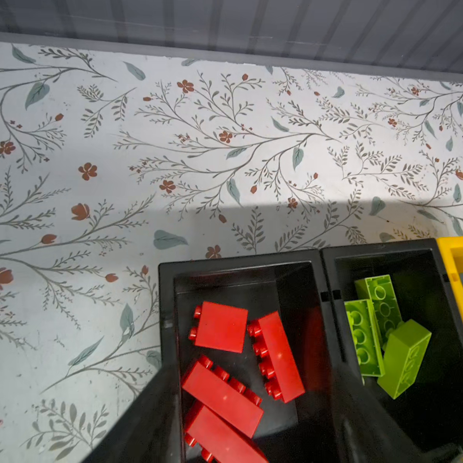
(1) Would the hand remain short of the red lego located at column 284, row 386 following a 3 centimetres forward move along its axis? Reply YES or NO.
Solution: YES.
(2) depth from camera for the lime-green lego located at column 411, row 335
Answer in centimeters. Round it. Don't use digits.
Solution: Twenty-three centimetres.
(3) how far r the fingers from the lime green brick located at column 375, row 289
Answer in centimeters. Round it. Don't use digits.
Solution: Twenty-one centimetres.
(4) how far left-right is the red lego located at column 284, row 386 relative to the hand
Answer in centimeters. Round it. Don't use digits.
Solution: Right by three centimetres.
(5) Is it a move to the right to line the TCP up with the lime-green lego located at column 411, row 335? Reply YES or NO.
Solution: YES.
